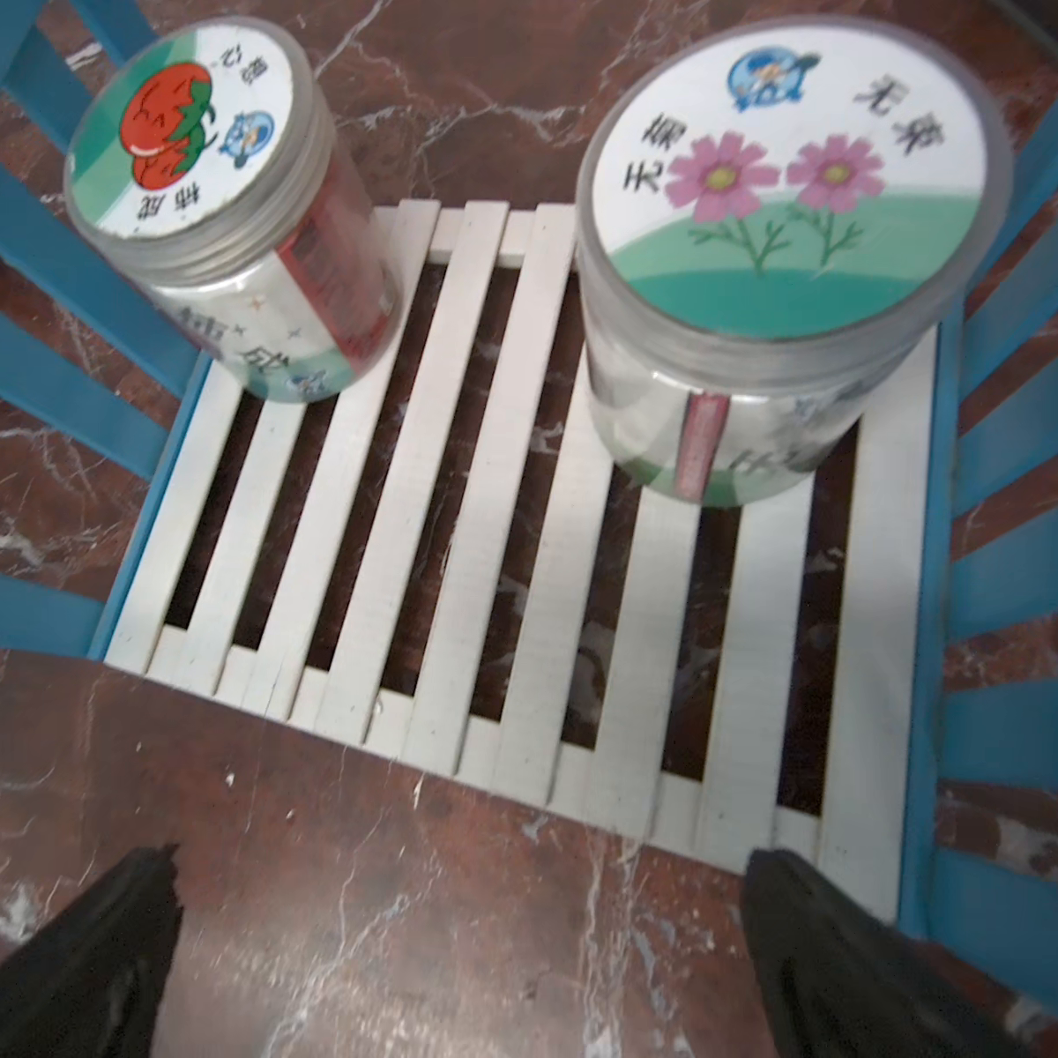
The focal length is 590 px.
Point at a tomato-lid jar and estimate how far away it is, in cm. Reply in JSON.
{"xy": [216, 192], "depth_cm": 16.5}
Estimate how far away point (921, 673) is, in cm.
16.8
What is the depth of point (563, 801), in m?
0.184
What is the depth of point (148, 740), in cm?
24.2
